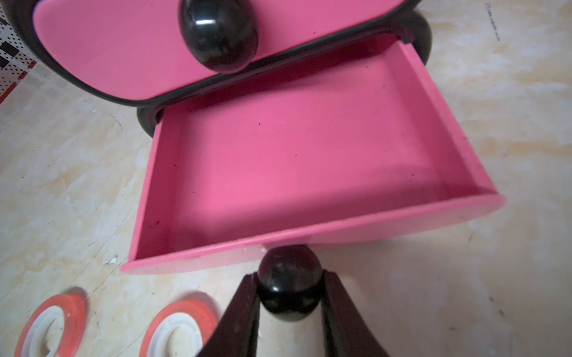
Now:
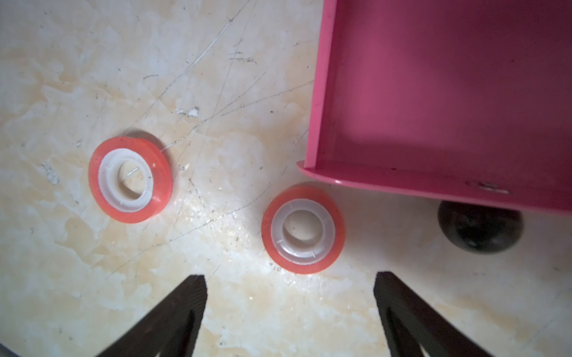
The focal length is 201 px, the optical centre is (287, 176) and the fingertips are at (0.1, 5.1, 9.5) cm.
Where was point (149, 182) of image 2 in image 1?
[60, 334]
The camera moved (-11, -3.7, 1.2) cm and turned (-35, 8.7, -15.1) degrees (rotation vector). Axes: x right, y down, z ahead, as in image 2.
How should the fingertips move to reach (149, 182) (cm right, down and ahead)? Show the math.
In image 1: (60, 334)
Lens distortion: small
Without the rotation = (60, 334) rotated by (35, -8.7, 15.1) degrees = (10, 138)
Parallax in x = 10 - 149 = -139 px
Pixels from centre = 10 - 287 = -277 px
Depth = (focal length * move right - pixels from centre * move ahead) / parallax = (201 * (-11) - (-277) * 1.2) / (-139) = (-2211 - (-332.4)) / (-139) = -1878.6 / (-139) = 13.5 cm
Right of the camera = (x - centre x) * depth / focal length = (149 - 287) * 13.5 / 201 = -9.3 cm
Down from the camera = (y - centre y) * depth / focal length = (182 - 176) * 13.5 / 201 = 0.4 cm
From the fingertips = (right, down, depth) - fingertips = (-9.3, 0.4, 13.5) - (0.1, 5.1, 9.5) = (-9.4, -4.7, 4.0) cm
Between the fingers? no
